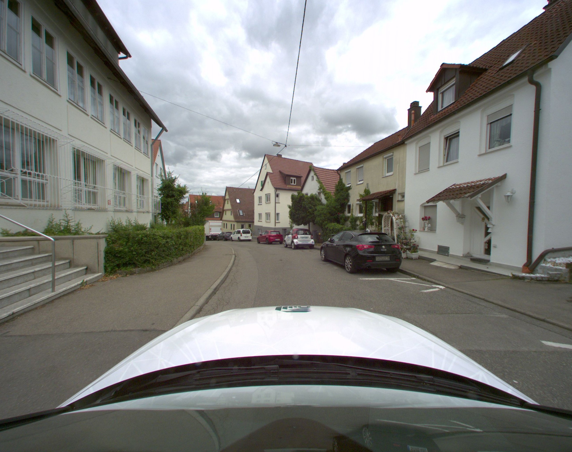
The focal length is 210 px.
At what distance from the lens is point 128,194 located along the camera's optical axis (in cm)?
1109

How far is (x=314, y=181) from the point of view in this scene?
2424cm

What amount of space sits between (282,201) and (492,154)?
84.5 ft

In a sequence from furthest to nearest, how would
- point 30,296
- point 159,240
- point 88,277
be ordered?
point 159,240 > point 88,277 > point 30,296

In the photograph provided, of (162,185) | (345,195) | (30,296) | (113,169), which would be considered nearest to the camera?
(30,296)

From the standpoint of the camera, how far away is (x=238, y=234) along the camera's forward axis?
3079 cm

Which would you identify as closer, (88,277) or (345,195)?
(88,277)

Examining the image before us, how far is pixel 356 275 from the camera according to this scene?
6797mm

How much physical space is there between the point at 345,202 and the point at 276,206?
1515 cm

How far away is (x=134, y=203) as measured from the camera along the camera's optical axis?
999 centimetres

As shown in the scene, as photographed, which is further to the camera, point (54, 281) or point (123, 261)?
point (123, 261)

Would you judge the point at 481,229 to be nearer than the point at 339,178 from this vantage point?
Yes

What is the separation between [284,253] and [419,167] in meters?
8.55

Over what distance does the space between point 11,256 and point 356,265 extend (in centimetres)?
822

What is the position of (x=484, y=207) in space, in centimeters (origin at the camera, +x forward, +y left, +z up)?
(716, -652, 56)

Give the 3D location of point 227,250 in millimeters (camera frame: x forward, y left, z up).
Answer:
(14390, 4188, -1686)

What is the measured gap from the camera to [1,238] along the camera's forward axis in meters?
4.71

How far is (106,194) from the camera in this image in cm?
777

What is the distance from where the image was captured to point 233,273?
23.7 ft

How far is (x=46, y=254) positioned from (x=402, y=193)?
46.2 feet

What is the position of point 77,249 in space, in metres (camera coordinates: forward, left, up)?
(5.16, 5.12, -0.60)

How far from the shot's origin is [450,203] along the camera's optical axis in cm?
830

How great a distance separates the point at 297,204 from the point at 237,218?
22.1 m
